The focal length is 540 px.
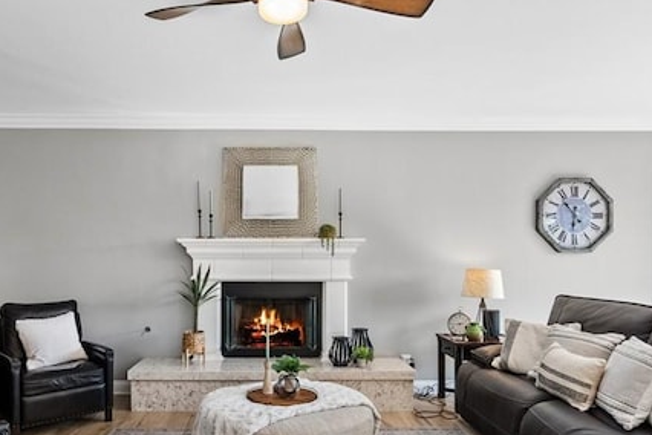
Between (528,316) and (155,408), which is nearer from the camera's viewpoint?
(155,408)

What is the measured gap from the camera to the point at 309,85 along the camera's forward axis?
4180 mm

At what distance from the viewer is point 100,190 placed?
4.77 metres

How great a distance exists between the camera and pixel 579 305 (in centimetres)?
390

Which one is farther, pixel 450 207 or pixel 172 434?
pixel 450 207

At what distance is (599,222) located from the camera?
5.39m

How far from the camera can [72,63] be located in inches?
138

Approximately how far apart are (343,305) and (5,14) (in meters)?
3.42

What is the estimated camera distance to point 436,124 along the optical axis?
523 cm

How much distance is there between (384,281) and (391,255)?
0.82ft

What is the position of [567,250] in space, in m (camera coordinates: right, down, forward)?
(2.24, 0.32, 5.32)

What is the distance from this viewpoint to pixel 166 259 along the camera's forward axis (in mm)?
4807

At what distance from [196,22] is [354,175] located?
2.43 m

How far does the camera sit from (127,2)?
2731 millimetres

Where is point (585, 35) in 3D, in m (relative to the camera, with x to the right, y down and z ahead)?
(1.51, -1.06, 3.45)

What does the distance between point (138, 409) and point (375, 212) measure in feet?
8.99

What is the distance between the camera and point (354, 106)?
15.6 ft

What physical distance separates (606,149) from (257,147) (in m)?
3.29

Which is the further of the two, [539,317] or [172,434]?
[539,317]

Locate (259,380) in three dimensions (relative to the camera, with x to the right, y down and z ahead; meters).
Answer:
(-0.54, 1.32, 4.23)

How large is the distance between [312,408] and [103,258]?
2748 millimetres
